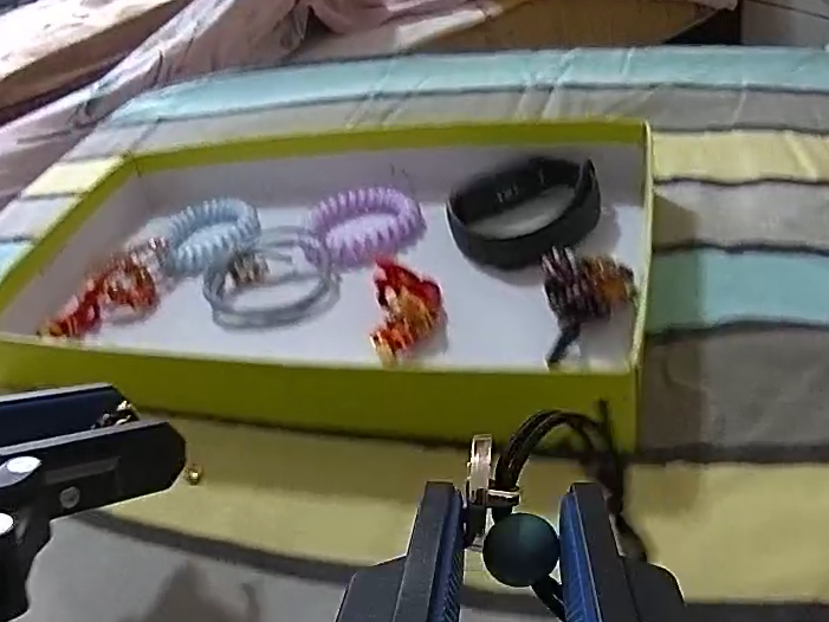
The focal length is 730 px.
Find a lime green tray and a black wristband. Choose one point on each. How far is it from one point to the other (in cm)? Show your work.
Lime green tray: at (316, 376), depth ≈ 21.1 cm
Black wristband: at (519, 183), depth ≈ 30.9 cm
Difference across the image ≈ 9.8 cm
Depth difference = 30.9 − 21.1 = 9.8 cm
Total distance = √(difference across the image² + depth difference²) = √(9.8² + 9.8²) = 13.9 cm
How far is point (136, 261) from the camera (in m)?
0.303
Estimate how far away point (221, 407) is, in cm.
23.5
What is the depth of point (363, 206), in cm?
32.8
